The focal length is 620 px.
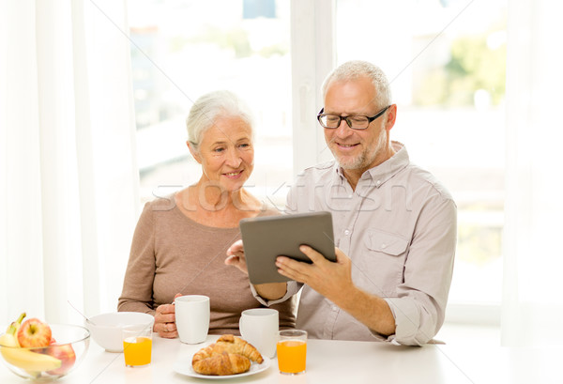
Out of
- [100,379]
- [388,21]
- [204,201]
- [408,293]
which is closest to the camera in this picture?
[100,379]

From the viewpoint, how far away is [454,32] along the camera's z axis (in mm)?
2518

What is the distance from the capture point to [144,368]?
4.67ft

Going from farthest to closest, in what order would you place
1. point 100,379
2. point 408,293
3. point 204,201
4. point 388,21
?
point 388,21, point 204,201, point 408,293, point 100,379

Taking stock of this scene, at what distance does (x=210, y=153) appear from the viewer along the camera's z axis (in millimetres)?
1996

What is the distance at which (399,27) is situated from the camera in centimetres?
255

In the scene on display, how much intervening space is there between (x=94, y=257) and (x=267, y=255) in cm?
150

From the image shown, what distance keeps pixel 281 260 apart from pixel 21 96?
5.56ft

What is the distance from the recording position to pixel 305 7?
2.63 meters

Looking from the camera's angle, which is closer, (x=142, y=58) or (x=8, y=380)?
(x=8, y=380)

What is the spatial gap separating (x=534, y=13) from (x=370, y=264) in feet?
3.67

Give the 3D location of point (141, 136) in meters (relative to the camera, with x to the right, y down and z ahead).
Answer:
(-0.63, -0.25, 2.79)

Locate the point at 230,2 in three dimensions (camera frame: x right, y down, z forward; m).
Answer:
(-0.23, -0.84, 2.76)

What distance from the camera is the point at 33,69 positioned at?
2.62 meters

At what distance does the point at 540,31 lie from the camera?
7.29 feet

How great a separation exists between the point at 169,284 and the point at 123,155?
0.94 m

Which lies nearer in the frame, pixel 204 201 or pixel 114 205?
pixel 204 201

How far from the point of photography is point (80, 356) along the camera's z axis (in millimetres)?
1365

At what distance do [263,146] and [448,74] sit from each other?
2.78 ft

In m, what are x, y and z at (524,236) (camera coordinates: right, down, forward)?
(0.89, 0.16, 2.28)

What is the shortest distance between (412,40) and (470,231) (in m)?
0.82

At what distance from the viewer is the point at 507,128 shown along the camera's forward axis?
7.47ft

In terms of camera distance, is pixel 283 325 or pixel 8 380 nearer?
pixel 8 380
